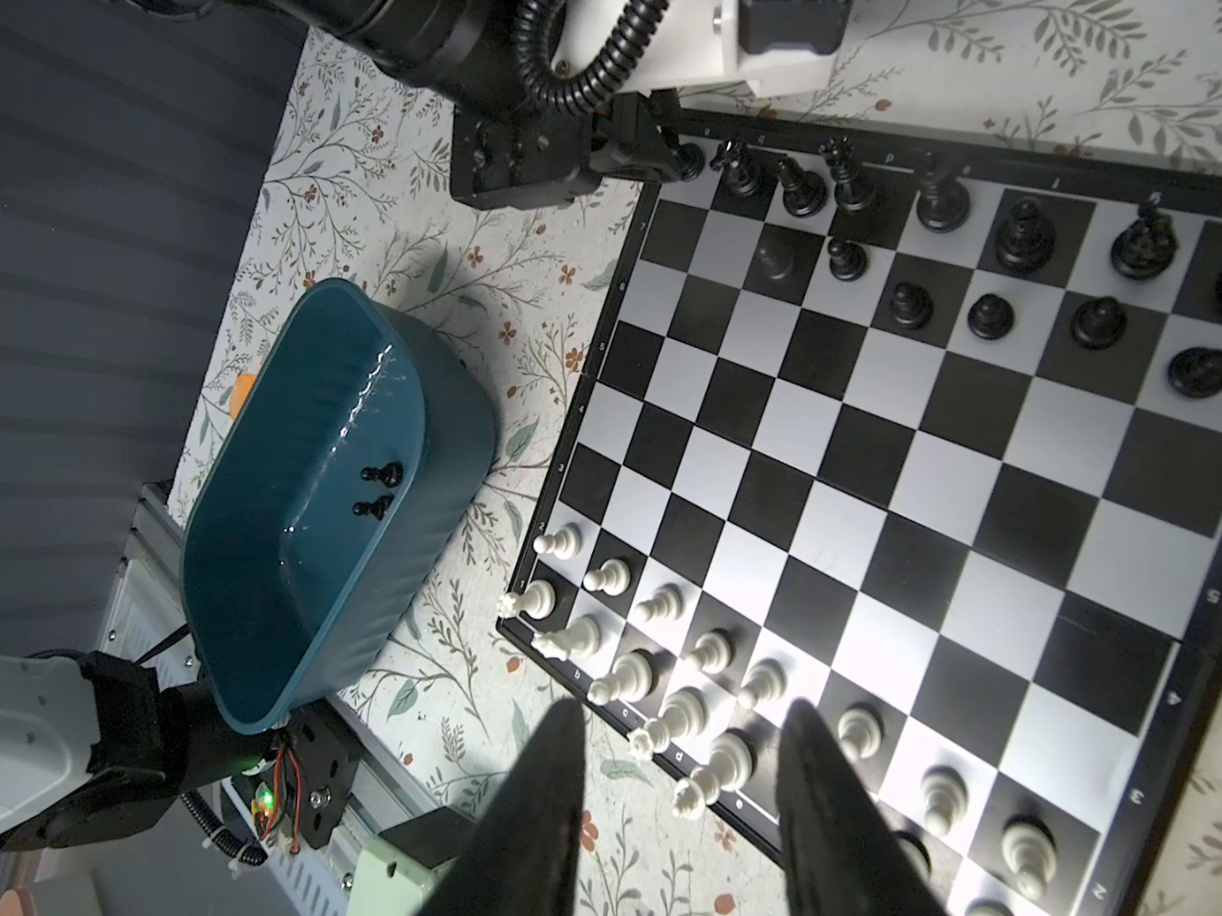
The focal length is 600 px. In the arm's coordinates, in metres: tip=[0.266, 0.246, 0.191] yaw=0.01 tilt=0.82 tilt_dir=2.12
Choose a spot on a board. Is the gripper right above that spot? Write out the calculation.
Board: pixel (952, 519)
Spot straight below the gripper: (879, 609)
Error right in the image: about 0.030 m
Error up in the image: about 0.032 m
Image right, in the arm's axes = (cos(yaw), sin(yaw)) = (cos(0.01), sin(0.01)) = (1.000, 0.010)
Image up, in the arm's axes = (-sin(yaw), cos(yaw)) = (-0.010, 1.000)
Move = error right * image right + error up * image up = 0.030 * (1.000, 0.010) + 0.032 * (-0.010, 1.000) = (0.030, 0.032) m
New position = tip + move = (0.266, 0.246) + (0.030, 0.032) = (0.296, 0.278) m
Distance to move = sqrt(0.030^2 + 0.032^2) = 0.044 m
Lined up (within 0.02 m)? 0.044 >= 0.02, so no
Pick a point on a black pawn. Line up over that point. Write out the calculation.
Black pawn: pixel (1199, 372)
Spot straight below the gripper: (879, 609)
Error right in the image: about 0.107 m
Error up in the image: about 0.073 m
Image right, in the arm's axes = (cos(yaw), sin(yaw)) = (cos(0.01), sin(0.01)) = (1.000, 0.010)
Image up, in the arm's axes = (-sin(yaw), cos(yaw)) = (-0.010, 1.000)
Move = error right * image right + error up * image up = 0.107 * (1.000, 0.010) + 0.073 * (-0.010, 1.000) = (0.106, 0.074) m
New position = tip + move = (0.266, 0.246) + (0.106, 0.074) = (0.372, 0.320) m
Distance to move = sqrt(0.106^2 + 0.074^2) = 0.129 m
Already lined up (within 0.02 m)? 0.129 >= 0.02, so no
